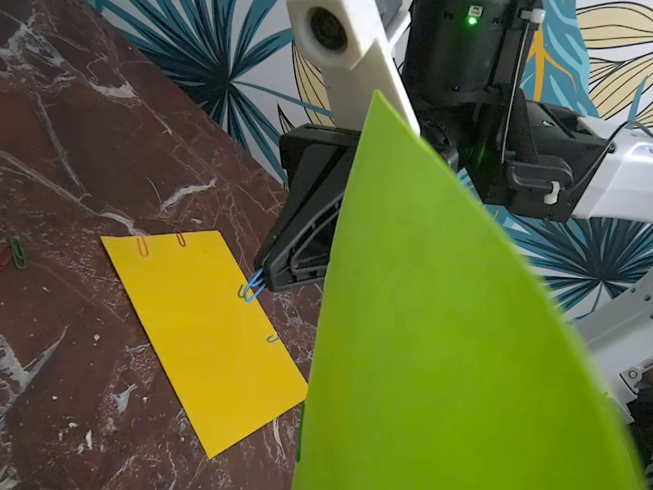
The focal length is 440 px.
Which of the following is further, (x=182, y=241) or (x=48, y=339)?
(x=182, y=241)

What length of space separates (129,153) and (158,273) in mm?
159

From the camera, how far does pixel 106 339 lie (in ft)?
1.16

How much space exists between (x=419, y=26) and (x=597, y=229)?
621 mm

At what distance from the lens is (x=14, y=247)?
1.137 ft

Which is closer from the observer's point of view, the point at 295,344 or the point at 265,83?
the point at 295,344

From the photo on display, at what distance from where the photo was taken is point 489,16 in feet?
0.85

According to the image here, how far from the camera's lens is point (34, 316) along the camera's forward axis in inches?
12.75

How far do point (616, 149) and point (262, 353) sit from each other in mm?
355

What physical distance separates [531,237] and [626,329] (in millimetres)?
357

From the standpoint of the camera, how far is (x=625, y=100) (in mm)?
635

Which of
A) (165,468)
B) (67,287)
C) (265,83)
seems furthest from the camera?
(265,83)

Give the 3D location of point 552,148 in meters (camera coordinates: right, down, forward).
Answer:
(0.150, -0.059, 0.296)

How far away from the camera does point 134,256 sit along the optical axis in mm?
425

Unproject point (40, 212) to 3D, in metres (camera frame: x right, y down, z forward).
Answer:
(-0.245, -0.024, 0.382)

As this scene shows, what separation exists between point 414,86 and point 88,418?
306 millimetres

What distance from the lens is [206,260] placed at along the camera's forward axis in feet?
1.62

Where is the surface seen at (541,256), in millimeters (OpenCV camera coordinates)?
(380, 22, 774)

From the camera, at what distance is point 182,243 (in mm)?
481

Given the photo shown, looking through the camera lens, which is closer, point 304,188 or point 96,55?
point 304,188

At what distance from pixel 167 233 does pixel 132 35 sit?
393 millimetres

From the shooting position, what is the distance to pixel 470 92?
0.916ft

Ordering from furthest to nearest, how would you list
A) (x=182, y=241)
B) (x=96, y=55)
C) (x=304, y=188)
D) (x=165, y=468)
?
(x=96, y=55)
(x=182, y=241)
(x=165, y=468)
(x=304, y=188)
